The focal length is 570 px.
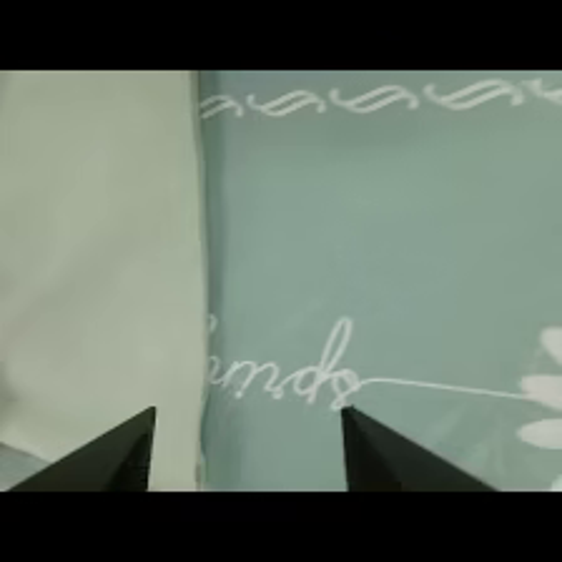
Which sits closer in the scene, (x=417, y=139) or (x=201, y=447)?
(x=417, y=139)

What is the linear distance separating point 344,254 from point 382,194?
0.030 metres

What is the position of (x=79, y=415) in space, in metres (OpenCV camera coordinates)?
(-0.097, 0.061, 0.339)

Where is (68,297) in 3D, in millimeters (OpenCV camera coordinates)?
(-96, -8, 315)

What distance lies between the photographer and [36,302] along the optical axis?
0.325 metres

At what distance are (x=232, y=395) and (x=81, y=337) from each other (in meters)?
0.094

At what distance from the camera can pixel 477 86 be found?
0.687ft

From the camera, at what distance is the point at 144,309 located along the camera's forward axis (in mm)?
297

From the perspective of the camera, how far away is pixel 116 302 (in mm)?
303

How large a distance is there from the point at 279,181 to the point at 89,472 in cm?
15.4

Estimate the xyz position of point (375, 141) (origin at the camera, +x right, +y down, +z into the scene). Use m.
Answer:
(0.052, -0.068, 0.229)

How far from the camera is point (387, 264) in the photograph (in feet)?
0.789

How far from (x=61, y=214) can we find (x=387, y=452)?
0.217 metres

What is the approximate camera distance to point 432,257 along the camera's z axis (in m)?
0.233

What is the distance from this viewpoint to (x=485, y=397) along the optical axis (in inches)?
9.45

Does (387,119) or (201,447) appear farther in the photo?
(201,447)

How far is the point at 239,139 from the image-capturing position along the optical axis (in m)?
0.250

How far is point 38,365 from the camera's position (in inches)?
13.33

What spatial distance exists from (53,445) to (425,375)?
229 mm

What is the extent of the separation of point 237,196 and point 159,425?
0.443 ft
